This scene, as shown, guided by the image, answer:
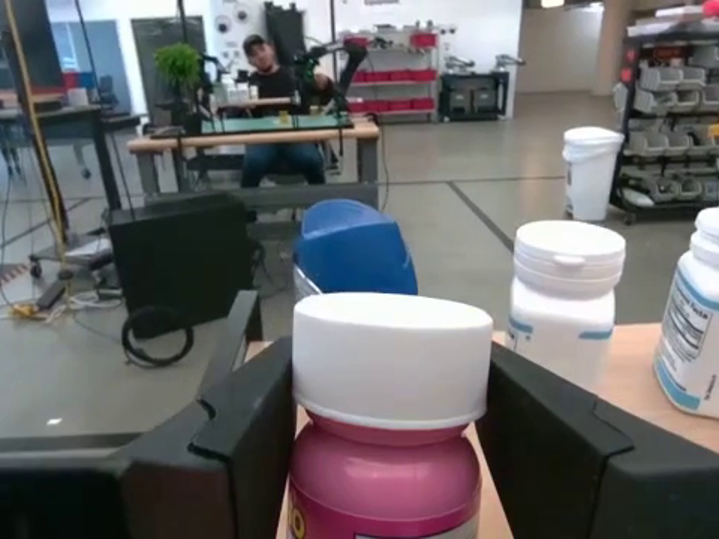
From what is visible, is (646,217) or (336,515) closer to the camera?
(336,515)

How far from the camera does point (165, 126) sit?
2515 mm

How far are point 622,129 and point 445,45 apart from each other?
2.594 metres

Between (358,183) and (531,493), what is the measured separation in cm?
254.5

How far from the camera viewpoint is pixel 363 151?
8.015ft

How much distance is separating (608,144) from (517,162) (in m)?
1.333

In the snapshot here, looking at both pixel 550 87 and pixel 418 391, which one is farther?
pixel 550 87

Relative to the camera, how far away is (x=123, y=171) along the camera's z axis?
121.76 inches

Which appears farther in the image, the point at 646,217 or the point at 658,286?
the point at 646,217

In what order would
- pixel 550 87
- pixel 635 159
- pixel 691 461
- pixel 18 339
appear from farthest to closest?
1. pixel 550 87
2. pixel 635 159
3. pixel 18 339
4. pixel 691 461

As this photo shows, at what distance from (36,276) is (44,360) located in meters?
0.940

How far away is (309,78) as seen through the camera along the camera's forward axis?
249.0 cm

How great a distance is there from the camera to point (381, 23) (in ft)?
16.996

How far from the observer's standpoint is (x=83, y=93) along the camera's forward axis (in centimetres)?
263.5

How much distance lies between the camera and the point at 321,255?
0.590 ft

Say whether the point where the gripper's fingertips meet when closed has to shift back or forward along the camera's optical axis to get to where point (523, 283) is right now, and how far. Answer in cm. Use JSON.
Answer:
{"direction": "forward", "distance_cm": 8.5}

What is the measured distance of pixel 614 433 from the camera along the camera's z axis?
6.5cm

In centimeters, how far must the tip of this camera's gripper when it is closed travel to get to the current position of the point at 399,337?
3.1

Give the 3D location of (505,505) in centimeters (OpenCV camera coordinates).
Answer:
(2.6, 4.3, 8.8)

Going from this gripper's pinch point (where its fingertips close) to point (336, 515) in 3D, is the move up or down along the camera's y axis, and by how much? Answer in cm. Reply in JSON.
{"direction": "down", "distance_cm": 2.1}

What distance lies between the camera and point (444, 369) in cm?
8.1

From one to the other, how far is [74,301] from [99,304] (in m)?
0.131

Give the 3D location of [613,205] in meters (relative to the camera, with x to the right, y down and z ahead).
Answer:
(1.874, -0.471, 3.651)

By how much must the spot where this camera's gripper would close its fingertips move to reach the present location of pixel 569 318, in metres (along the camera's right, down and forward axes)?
(0.070, -0.001, 0.070)

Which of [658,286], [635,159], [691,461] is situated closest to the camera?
[691,461]

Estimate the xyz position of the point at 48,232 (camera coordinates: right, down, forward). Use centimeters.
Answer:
(-229.2, -27.1, 347.7)

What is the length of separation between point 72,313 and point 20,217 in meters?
1.930
